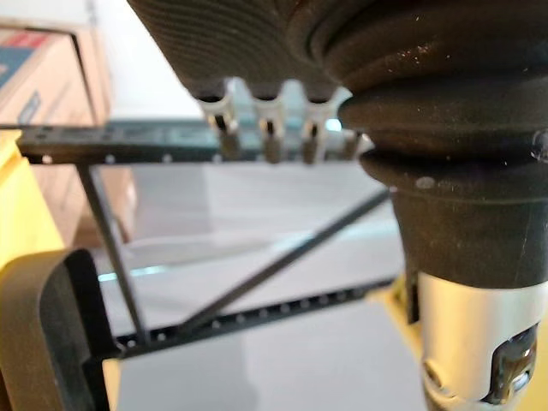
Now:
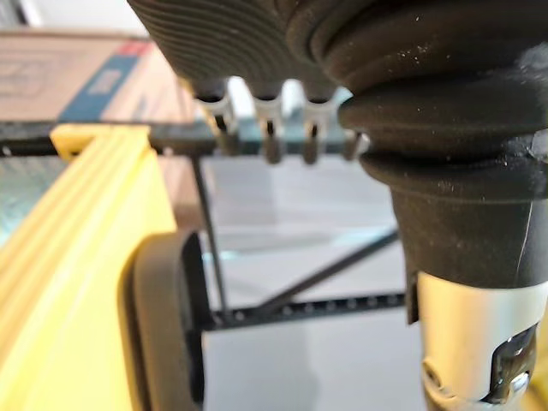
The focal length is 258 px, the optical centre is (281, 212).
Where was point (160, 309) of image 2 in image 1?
[22, 344]
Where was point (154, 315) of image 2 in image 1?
[15, 352]
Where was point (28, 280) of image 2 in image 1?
out of view
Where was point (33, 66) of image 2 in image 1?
out of view
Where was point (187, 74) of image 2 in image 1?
on the gripper
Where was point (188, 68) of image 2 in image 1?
on the gripper
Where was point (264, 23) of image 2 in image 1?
on the gripper
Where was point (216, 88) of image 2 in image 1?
on the gripper
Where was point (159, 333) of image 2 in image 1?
[24, 372]
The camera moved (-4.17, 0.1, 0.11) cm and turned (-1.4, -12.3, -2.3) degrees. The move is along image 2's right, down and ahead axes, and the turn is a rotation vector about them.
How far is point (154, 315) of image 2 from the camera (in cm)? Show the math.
Same point in image 1: (15, 352)
Lens distortion: too large to triangulate
Depth ≈ 21.0 cm
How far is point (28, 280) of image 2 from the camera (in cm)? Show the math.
Same point in image 1: out of view, so can't triangulate
Depth ≈ 13.9 cm
